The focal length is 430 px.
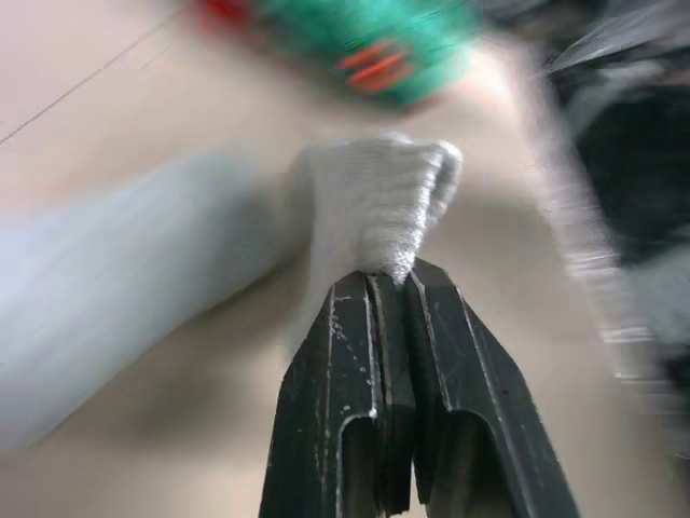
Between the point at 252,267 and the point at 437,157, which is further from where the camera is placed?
the point at 252,267

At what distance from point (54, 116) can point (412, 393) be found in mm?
229

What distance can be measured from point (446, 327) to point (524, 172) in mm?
321

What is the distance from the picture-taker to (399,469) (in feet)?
0.202

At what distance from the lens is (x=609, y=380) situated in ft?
0.726

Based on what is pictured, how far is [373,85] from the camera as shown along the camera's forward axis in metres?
0.335

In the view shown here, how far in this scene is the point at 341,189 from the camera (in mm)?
108

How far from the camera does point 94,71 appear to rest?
0.784 feet

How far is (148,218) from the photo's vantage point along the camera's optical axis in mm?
183

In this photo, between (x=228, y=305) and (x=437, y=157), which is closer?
(x=437, y=157)

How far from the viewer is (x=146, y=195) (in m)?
0.191

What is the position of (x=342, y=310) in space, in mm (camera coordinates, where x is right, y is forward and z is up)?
(-1, 69, -8)

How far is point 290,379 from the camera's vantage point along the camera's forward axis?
0.061 metres

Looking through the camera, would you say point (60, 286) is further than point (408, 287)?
Yes

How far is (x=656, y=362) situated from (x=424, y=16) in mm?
300

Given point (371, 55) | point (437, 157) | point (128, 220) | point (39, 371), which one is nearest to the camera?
point (437, 157)

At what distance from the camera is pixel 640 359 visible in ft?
0.788

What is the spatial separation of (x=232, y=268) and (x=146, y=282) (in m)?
0.034

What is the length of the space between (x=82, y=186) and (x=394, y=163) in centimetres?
15.3

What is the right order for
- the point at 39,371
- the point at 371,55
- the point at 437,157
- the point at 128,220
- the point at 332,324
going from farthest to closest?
the point at 371,55
the point at 128,220
the point at 39,371
the point at 437,157
the point at 332,324

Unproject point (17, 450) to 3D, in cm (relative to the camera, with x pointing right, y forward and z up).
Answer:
(-9.2, 11.8, -5.4)

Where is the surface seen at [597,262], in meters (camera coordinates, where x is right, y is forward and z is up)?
(0.175, 0.293, -0.003)

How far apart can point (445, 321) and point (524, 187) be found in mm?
298
